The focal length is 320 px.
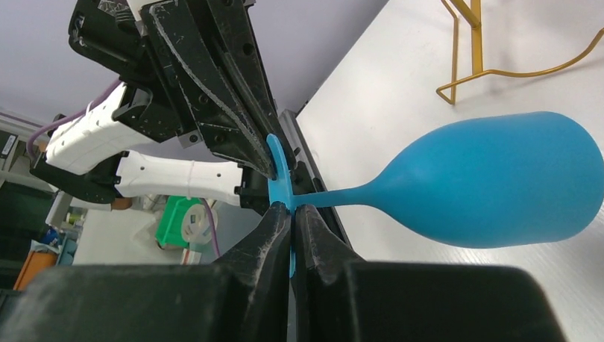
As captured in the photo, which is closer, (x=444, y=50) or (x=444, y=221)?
(x=444, y=221)

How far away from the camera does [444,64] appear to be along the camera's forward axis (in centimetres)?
47.8

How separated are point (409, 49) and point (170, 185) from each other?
45.5cm

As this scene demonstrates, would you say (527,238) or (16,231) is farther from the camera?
(16,231)

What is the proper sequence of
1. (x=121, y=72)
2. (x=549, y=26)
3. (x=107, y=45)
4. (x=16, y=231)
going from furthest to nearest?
(x=16, y=231), (x=549, y=26), (x=121, y=72), (x=107, y=45)

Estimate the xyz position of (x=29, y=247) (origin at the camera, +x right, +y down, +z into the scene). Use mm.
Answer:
(-2027, 569, 2349)

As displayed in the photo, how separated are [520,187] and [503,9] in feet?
1.299

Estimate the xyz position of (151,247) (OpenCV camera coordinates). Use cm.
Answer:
(-117.0, 59.5, 248.4)

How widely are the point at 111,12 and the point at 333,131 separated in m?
0.451

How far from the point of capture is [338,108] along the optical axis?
0.646 meters

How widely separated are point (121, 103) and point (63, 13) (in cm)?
36.9

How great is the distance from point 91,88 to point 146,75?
1.543 ft

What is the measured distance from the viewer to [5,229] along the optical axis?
2.342 metres

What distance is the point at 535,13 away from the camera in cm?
39.4

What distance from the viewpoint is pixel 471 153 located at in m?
0.160

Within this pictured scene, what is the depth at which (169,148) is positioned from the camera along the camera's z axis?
731 mm

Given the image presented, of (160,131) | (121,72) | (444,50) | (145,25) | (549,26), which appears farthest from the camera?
(444,50)

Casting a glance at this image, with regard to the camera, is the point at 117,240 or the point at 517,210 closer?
the point at 517,210

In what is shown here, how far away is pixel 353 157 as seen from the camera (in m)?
0.565

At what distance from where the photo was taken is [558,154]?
0.155 meters

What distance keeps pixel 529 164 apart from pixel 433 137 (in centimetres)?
4.6

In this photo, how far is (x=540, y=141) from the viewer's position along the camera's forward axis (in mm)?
160

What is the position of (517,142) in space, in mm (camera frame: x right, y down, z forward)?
(108, -14, 161)
